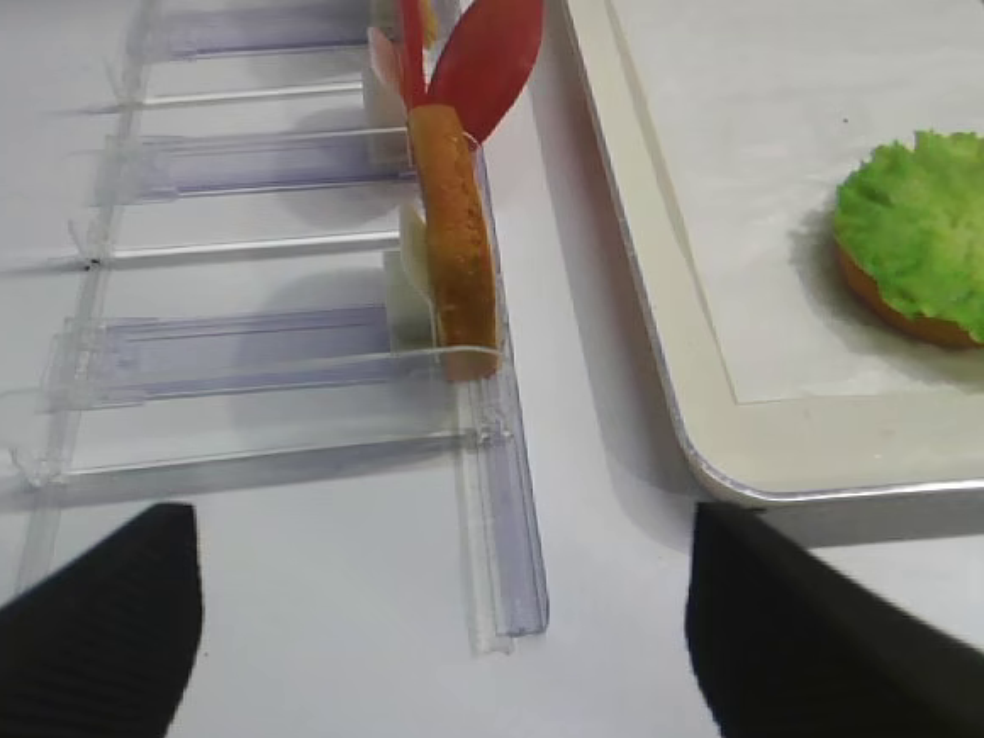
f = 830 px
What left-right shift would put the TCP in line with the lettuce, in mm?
right: 197
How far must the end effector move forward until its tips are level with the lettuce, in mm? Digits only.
247
